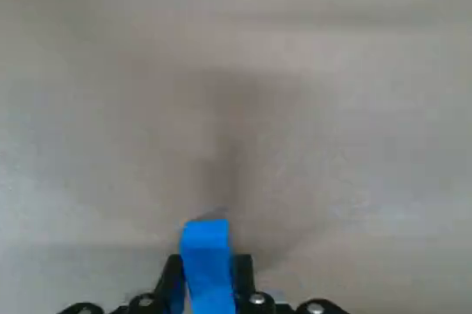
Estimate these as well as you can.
Q1. Would you say the blue cube seen at column 204, row 255 is less than 5 cm from the gripper's fingertips?
A: No B: Yes
A1. B

